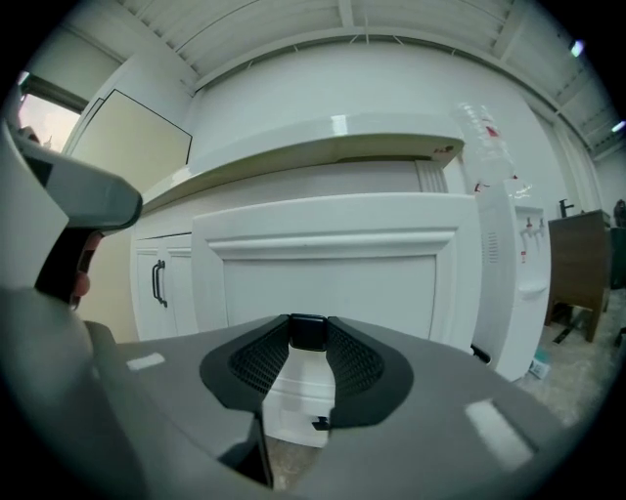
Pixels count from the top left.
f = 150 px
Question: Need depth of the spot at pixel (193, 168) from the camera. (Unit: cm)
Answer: The spot at pixel (193, 168) sits about 22.9 cm away.

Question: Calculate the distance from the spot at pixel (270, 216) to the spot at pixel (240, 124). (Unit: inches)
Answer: Roughly 49.4 in in a straight line.

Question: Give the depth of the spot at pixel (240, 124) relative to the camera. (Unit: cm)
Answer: I'd estimate 84.3 cm.

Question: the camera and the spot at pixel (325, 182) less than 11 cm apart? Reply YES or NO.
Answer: NO

